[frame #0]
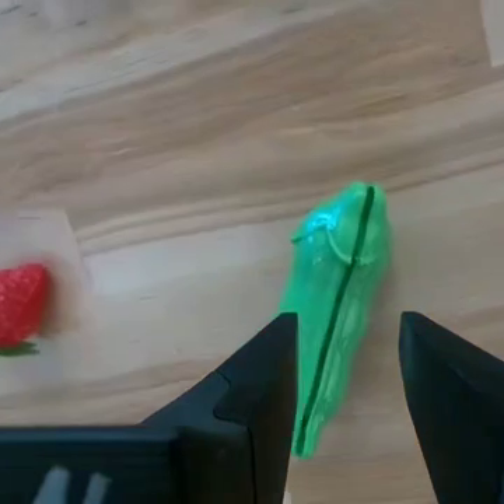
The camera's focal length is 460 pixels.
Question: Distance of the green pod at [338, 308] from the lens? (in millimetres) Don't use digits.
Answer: One hundred fifty-one millimetres

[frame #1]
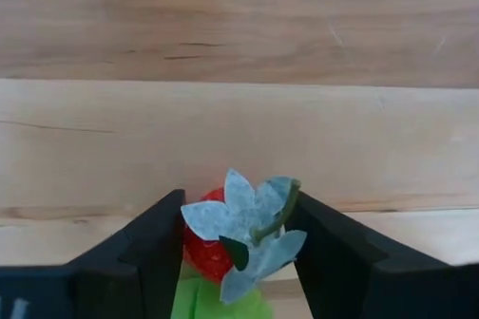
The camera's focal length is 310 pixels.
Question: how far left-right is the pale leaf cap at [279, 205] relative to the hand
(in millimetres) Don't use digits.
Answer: Right ten millimetres

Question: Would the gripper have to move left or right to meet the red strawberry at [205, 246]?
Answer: Left

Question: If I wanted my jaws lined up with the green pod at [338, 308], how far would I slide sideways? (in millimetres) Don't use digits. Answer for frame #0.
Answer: Left two millimetres

